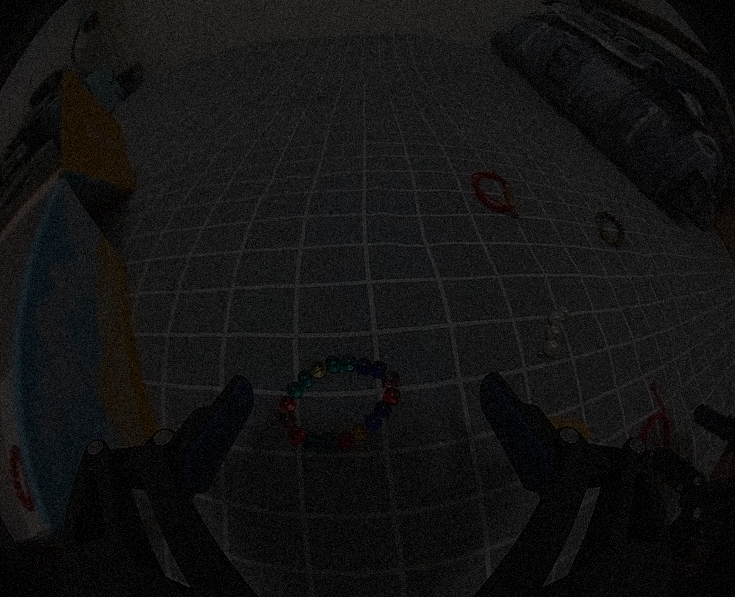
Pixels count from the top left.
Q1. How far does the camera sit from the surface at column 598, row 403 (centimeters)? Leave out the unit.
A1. 15.2

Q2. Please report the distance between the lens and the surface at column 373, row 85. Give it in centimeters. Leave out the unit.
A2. 48.3

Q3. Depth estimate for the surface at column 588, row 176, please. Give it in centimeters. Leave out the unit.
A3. 32.8

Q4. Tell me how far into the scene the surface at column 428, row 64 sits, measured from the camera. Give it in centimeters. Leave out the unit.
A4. 57.8

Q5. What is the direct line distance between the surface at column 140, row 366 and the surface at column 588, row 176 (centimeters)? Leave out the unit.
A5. 62.5

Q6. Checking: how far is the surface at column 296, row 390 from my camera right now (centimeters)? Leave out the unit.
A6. 15.7

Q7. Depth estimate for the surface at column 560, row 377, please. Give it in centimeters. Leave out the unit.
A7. 16.4

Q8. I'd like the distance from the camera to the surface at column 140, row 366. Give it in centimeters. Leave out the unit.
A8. 15.9

